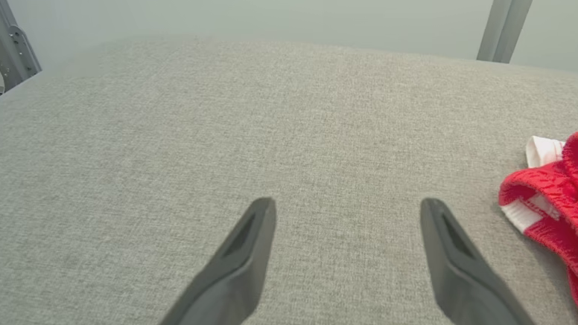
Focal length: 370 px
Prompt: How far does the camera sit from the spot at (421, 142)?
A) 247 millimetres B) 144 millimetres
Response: A)

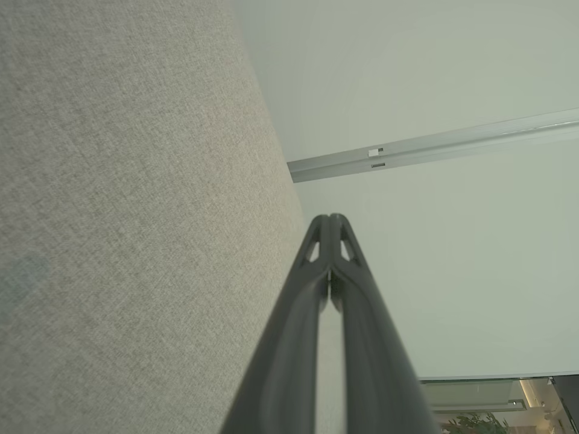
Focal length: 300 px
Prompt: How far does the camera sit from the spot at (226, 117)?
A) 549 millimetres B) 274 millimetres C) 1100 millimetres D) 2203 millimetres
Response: B)

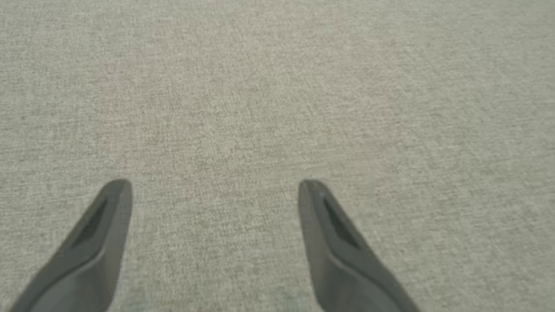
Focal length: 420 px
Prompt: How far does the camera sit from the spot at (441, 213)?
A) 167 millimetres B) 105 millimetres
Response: A)

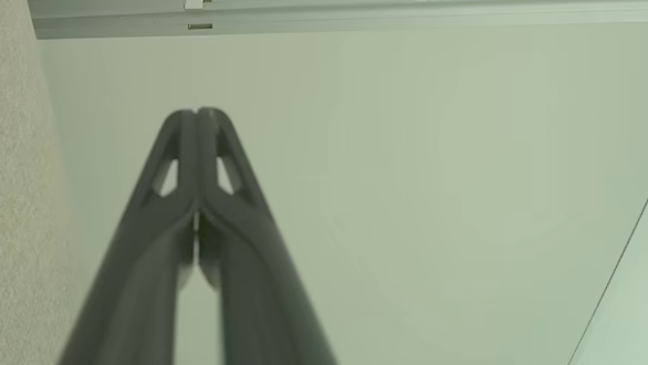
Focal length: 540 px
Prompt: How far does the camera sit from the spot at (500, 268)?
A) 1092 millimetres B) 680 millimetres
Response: A)

